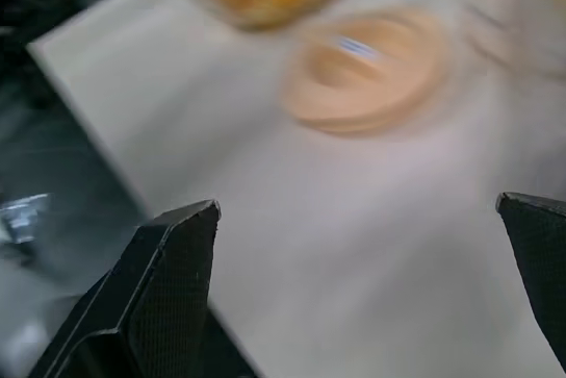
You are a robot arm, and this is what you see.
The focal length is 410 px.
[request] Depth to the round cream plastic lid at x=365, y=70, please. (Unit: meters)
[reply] 0.317 meters
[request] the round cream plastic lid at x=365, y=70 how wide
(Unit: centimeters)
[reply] 13.6 centimeters
